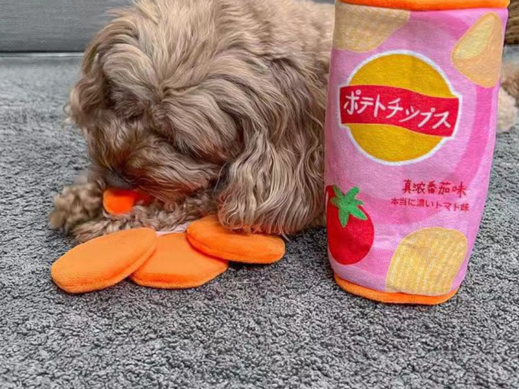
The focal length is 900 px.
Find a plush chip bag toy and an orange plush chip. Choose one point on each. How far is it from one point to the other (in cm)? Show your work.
Plush chip bag toy: at (409, 138), depth ≈ 76.1 cm
Orange plush chip: at (103, 260), depth ≈ 80.6 cm
Offset across the image ≈ 28.9 cm
Depth offset = 80.6 - 76.1 = 4.5 cm
Distance = sqrt(offset across the image^2 + depth offset^2) = sqrt(28.9^2 + 4.5^2) = 29.2 cm
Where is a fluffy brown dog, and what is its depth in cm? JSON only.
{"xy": [205, 110], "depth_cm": 82.7}
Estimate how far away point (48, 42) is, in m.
1.555
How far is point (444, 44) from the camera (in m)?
0.738
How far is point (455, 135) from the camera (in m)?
0.753
